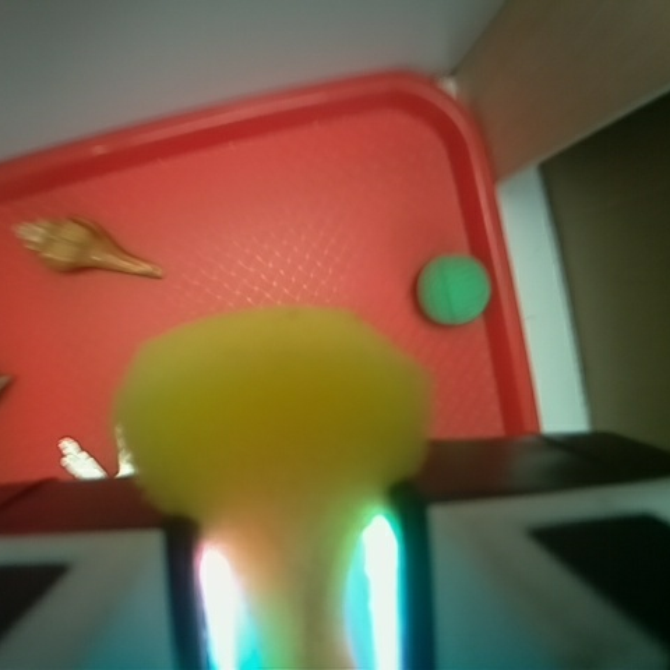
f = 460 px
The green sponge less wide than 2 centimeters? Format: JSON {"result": false}
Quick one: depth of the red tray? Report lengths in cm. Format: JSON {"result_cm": 28.2}
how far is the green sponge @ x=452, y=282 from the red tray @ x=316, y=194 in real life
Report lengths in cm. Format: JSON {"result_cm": 9.8}
